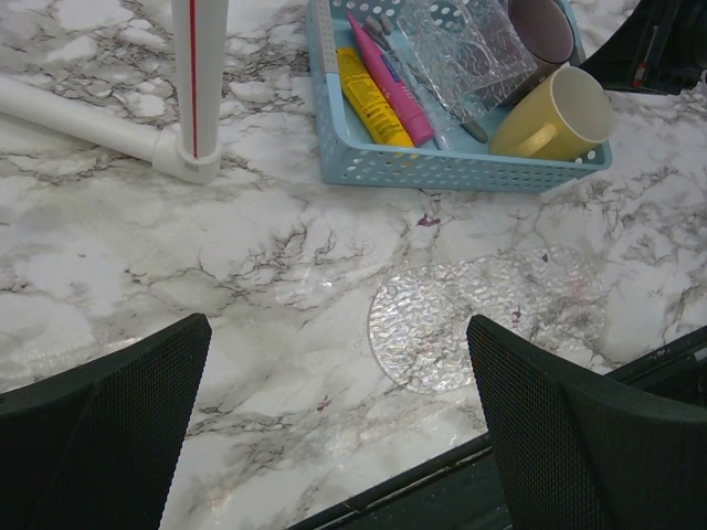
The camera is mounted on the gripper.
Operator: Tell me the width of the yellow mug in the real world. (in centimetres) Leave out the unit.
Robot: 10.2
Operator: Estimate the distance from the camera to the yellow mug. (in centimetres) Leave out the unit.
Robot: 39.2
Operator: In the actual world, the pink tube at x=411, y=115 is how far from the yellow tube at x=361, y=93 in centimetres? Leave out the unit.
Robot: 5.3
